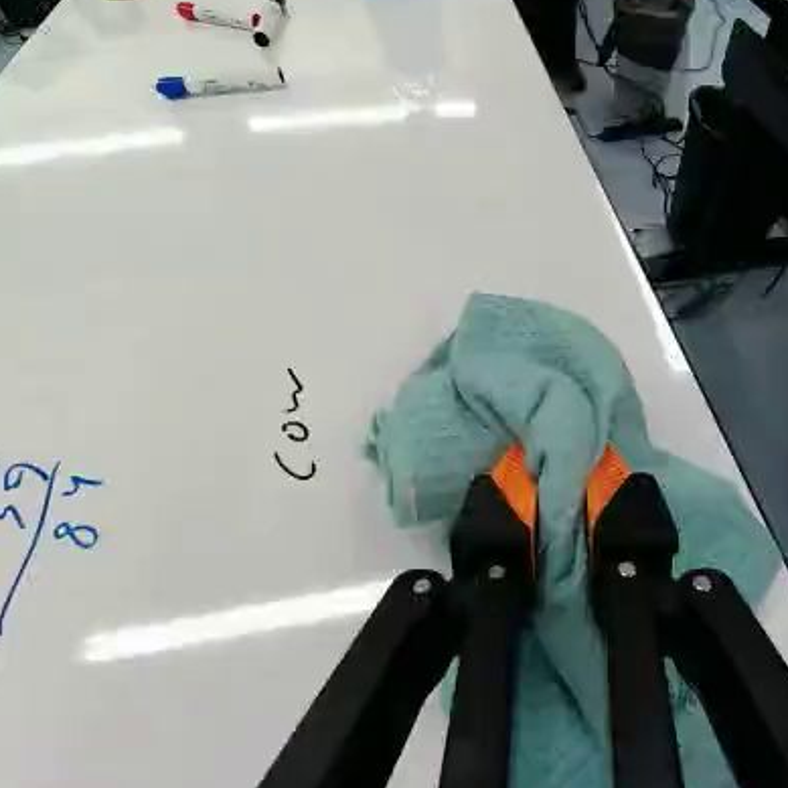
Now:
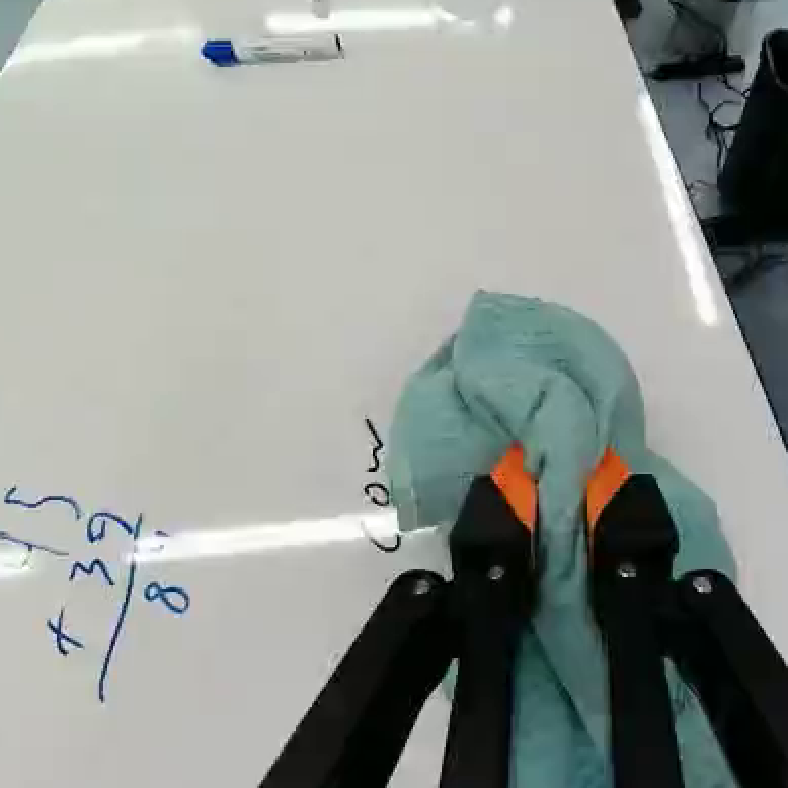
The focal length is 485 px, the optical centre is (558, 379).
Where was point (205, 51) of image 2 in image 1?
[158, 88]
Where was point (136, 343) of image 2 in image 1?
[70, 318]
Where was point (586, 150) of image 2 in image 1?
[505, 147]
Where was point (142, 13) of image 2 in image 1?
[104, 63]
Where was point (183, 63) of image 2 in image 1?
[138, 99]
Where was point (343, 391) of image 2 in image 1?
[267, 346]
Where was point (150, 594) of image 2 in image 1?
[60, 533]
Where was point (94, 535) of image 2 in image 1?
[9, 485]
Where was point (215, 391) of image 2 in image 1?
[142, 353]
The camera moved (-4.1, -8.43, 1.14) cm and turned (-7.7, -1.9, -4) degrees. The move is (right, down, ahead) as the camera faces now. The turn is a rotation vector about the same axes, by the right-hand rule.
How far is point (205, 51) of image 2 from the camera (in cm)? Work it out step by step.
In image 1: (158, 88)
Lens distortion: too large to triangulate
Depth ~ 42.7 cm
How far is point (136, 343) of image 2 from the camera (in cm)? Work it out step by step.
In image 1: (70, 318)
Lens distortion: too large to triangulate
Depth ~ 31.1 cm
